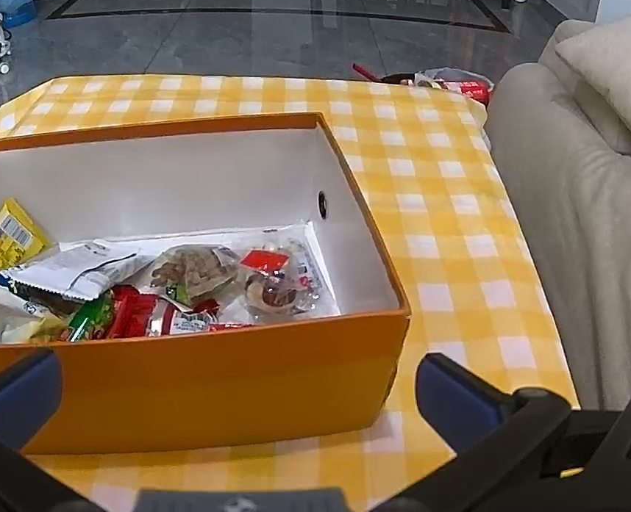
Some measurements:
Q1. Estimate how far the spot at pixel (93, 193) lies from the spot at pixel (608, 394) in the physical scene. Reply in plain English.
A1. About 55.7 centimeters.

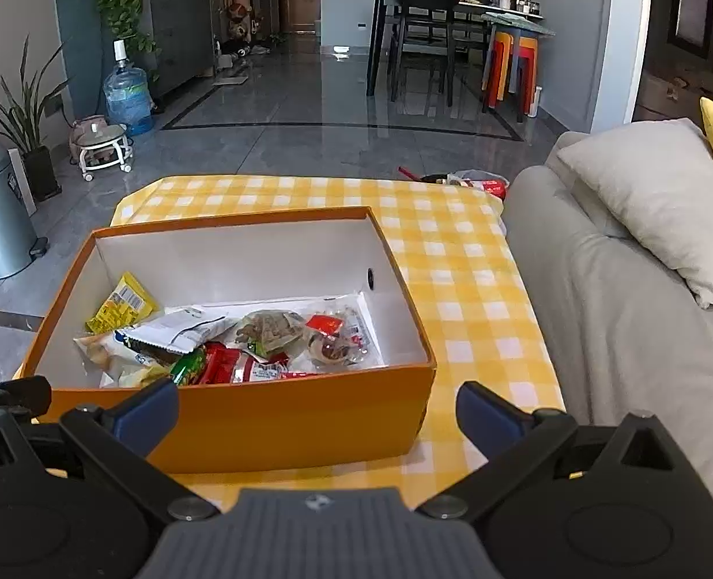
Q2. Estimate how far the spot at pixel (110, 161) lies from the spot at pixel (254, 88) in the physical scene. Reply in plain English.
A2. About 154.5 centimeters.

